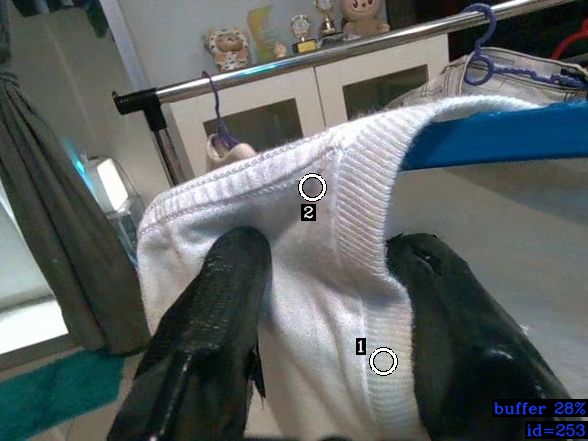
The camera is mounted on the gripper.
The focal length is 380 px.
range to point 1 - 0.08 meters
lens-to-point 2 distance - 0.08 meters
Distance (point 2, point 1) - 0.04 meters
